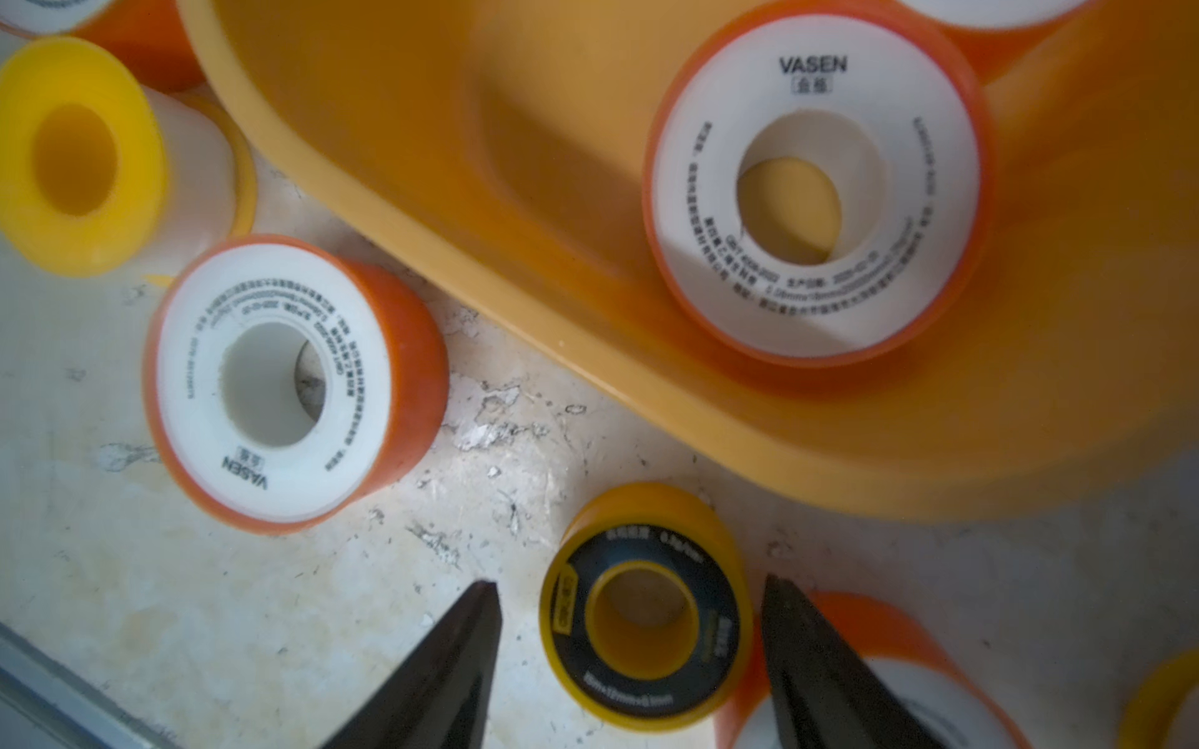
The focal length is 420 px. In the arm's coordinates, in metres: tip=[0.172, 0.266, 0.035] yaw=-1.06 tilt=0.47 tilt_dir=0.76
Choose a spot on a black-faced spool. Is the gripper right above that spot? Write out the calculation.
Black-faced spool: pixel (649, 628)
Going straight down, the gripper lands at: (622, 586)
Gap right in the picture ≈ 0.006 m
Gap up in the picture ≈ -0.018 m
Picture right, in the arm's axes = (cos(yaw), sin(yaw)) = (cos(-1.06), sin(-1.06)) = (0.489, -0.872)
Picture up, in the arm's axes = (-sin(yaw), cos(yaw)) = (0.872, 0.489)
Move = gap right · picture right + gap up · picture up = 0.006 · (0.489, -0.872) + (-0.018) · (0.872, 0.489) = (-0.013, -0.014) m
New position = tip + move = (0.172, 0.266) + (-0.013, -0.014) = (0.159, 0.252) m
Distance to move = √((-0.013)² + (-0.014)²) = 0.019 m
Lined up (within 0.02 m)? 0.019 < 0.02, so yes
